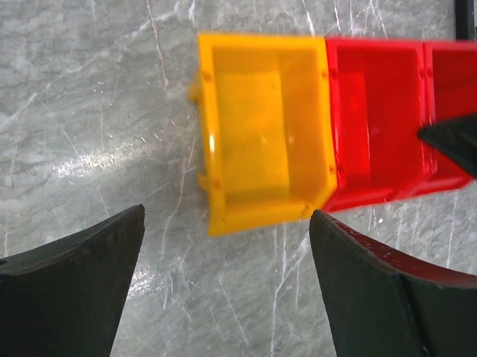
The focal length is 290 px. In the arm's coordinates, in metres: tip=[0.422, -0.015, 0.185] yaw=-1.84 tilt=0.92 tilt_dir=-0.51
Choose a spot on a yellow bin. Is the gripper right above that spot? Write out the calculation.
Yellow bin: at (258, 88)
Spot straight below the gripper: (184, 196)
Offset right in the picture ≈ 0.080 m
Offset up in the picture ≈ 0.122 m
Picture right, in the arm's axes = (cos(yaw), sin(yaw)) = (cos(-1.84), sin(-1.84)) = (-0.266, -0.964)
Picture up, in the arm's axes = (-sin(yaw), cos(yaw)) = (0.964, -0.266)
Move = offset right · picture right + offset up · picture up = 0.080 · (-0.266, -0.964) + 0.122 · (0.964, -0.266) = (0.096, -0.110) m
Target = tip + move = (0.422, -0.015) + (0.096, -0.110) = (0.518, -0.125) m
Distance to move = √(0.096² + (-0.110)²) = 0.146 m
Lined up (within 0.02 m)? 0.146 ≥ 0.02, so no
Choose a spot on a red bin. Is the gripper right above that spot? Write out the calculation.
Red bin: at (376, 76)
Spot straight below the gripper: (184, 196)
Offset right in the picture ≈ 0.217 m
Offset up in the picture ≈ 0.143 m
Picture right, in the arm's axes = (cos(yaw), sin(yaw)) = (cos(-1.84), sin(-1.84)) = (-0.266, -0.964)
Picture up, in the arm's axes = (-sin(yaw), cos(yaw)) = (0.964, -0.266)
Move = offset right · picture right + offset up · picture up = 0.217 · (-0.266, -0.964) + 0.143 · (0.964, -0.266) = (0.080, -0.247) m
Target = tip + move = (0.422, -0.015) + (0.080, -0.247) = (0.502, -0.262) m
Distance to move = √(0.080² + (-0.247)²) = 0.260 m
Lined up (within 0.02 m)? 0.260 ≥ 0.02, so no
